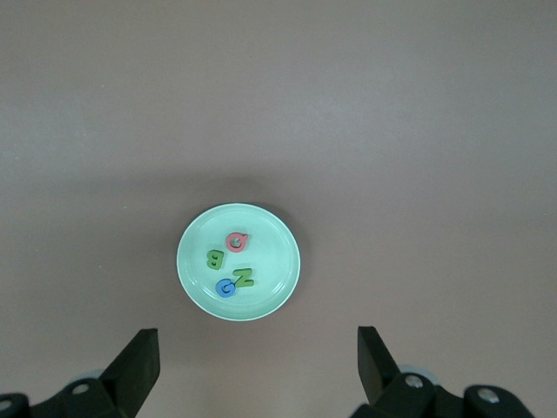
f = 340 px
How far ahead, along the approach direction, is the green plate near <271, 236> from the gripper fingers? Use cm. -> 38.9
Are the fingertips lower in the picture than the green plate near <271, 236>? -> yes
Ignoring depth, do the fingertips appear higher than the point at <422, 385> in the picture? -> yes
